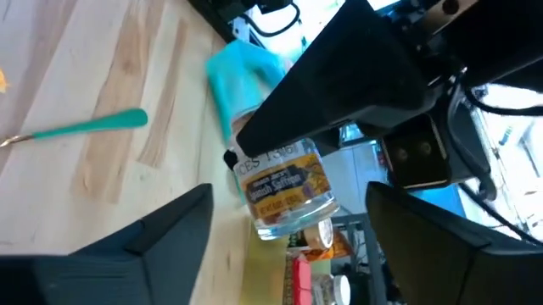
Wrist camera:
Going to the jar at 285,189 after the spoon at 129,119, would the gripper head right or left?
Right
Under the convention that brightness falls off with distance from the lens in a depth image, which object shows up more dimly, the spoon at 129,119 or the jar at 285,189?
The spoon
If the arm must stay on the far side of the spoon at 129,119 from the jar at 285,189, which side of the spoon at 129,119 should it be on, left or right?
Left
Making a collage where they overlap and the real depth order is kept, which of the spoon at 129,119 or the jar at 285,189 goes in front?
The jar
